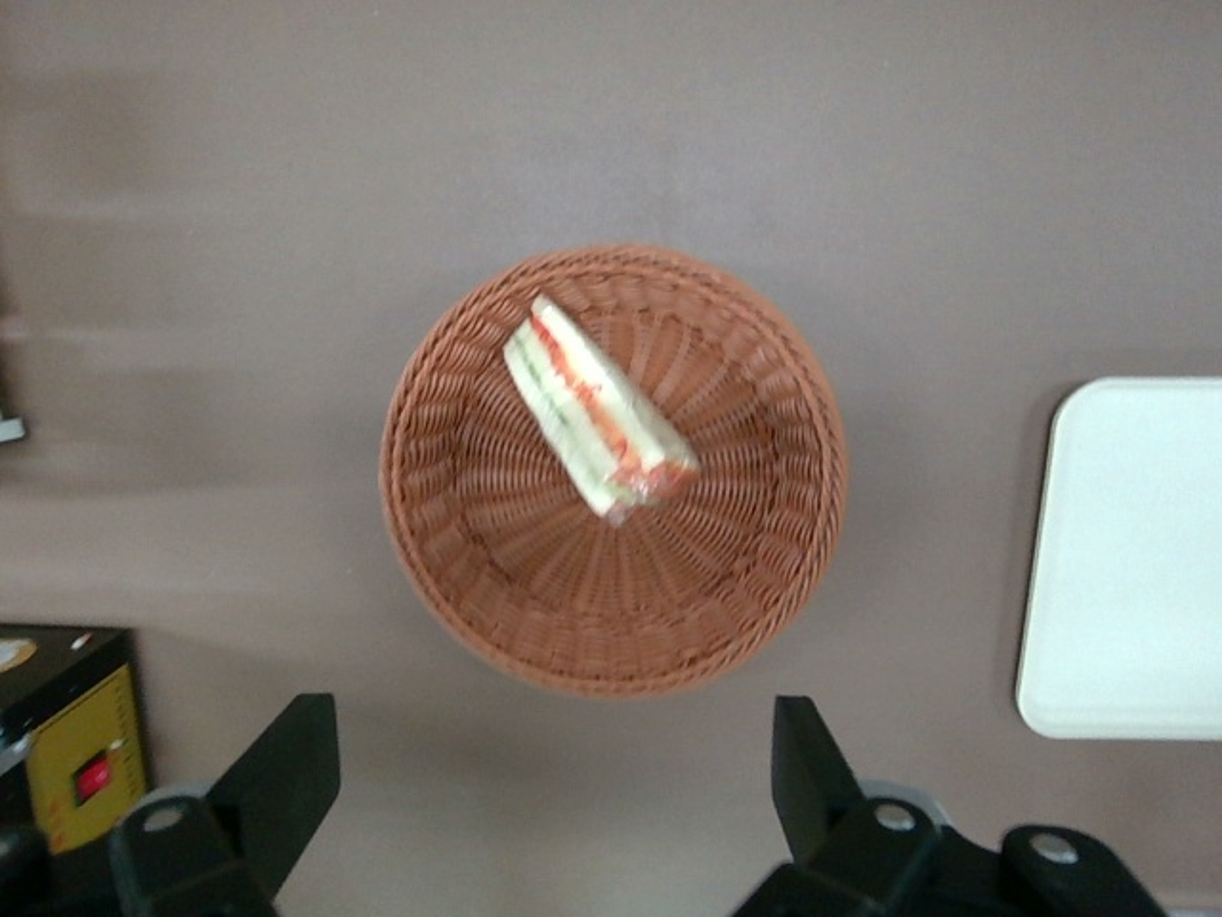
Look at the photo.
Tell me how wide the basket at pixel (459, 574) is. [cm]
Maybe 28.8cm.
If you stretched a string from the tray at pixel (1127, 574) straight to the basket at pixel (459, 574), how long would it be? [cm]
Straight line: 47.0cm.
